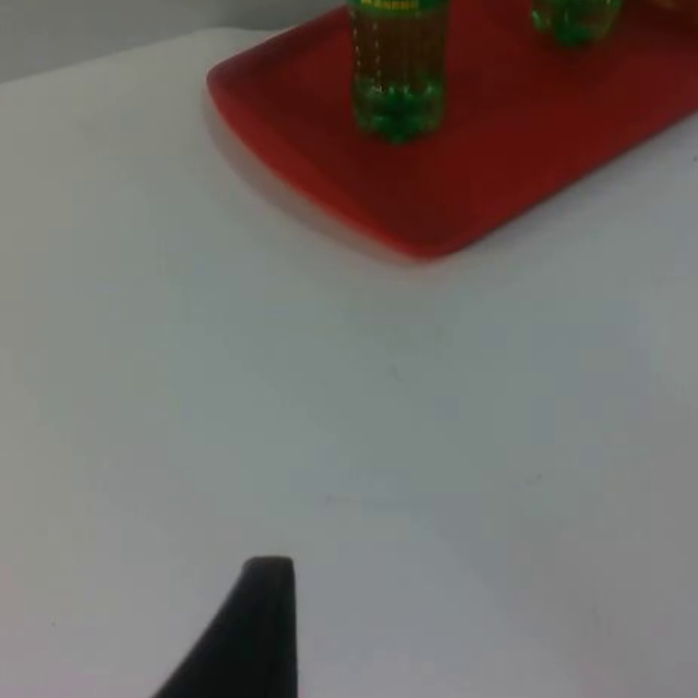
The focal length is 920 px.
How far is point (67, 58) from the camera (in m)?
0.721
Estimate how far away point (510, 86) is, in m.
0.666
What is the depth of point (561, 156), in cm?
61.1
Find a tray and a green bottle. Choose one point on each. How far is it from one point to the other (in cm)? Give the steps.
Tray: at (540, 110), depth ≈ 64.5 cm
Green bottle: at (576, 15), depth ≈ 67.4 cm
Difference in the image plane ≈ 8.3 cm
Depth difference = 67.4 - 64.5 = 2.9 cm
Distance = √(difference in the image plane² + depth difference²) = √(8.3² + 2.9²) = 8.8 cm
